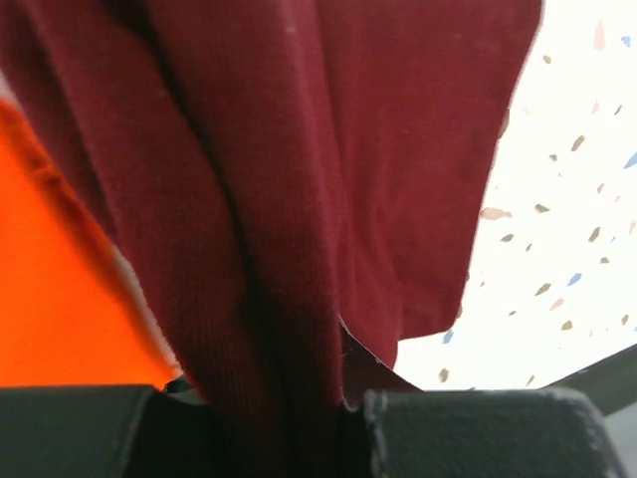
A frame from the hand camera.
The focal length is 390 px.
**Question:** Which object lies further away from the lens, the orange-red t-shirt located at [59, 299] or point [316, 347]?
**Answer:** the orange-red t-shirt located at [59, 299]

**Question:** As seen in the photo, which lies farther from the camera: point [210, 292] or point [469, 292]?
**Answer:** point [469, 292]

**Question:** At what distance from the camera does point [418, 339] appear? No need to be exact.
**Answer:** 30 cm

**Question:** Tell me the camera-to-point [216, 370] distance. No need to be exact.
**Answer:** 6 cm

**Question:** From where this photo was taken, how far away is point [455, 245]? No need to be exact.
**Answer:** 25 cm

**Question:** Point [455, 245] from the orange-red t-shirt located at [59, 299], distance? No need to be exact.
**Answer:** 22 cm

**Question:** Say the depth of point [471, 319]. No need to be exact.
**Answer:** 31 cm

